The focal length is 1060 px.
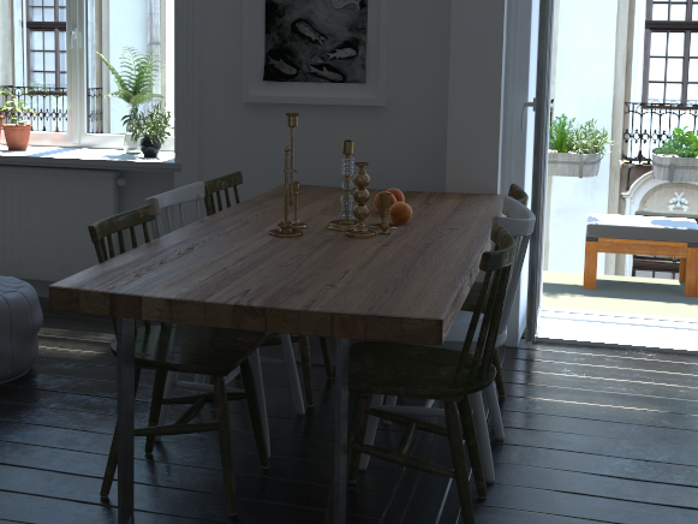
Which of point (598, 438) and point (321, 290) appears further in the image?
point (598, 438)

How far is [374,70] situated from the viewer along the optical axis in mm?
4829

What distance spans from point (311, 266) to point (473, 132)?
1.76 metres

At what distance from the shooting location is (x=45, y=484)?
3.24 m

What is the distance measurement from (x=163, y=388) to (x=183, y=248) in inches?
19.2

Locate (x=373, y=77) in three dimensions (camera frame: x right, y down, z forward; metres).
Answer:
(0.11, -0.85, 4.84)

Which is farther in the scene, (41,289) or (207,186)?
(41,289)

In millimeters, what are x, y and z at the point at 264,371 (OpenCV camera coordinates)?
(-351, 453, 4420)

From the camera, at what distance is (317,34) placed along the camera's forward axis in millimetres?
4853

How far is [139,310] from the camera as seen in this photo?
104 inches

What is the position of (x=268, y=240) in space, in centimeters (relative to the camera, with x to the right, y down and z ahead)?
(-26, -7, 343)

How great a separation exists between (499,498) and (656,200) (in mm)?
10087

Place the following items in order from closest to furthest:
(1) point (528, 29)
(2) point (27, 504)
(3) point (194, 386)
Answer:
1. (2) point (27, 504)
2. (3) point (194, 386)
3. (1) point (528, 29)

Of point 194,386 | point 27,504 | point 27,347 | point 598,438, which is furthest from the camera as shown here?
point 27,347

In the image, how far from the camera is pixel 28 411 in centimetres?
385

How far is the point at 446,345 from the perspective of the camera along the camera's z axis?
3.34 meters

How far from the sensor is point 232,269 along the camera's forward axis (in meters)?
2.98

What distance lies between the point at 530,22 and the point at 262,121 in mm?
1313

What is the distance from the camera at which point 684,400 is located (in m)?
4.25

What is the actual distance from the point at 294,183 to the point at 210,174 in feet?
5.02

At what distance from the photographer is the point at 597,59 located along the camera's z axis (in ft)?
41.0

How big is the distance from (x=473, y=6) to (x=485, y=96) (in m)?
0.39
